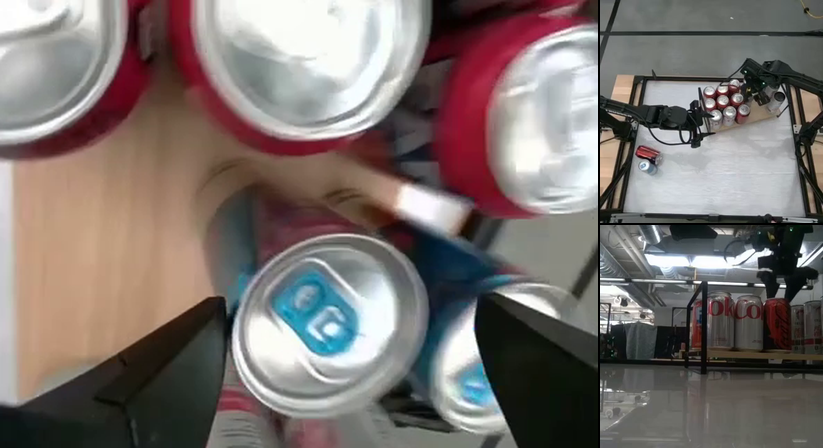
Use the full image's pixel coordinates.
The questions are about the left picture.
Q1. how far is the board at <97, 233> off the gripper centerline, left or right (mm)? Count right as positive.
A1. -114

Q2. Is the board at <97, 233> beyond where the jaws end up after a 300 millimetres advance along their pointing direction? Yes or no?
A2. No.

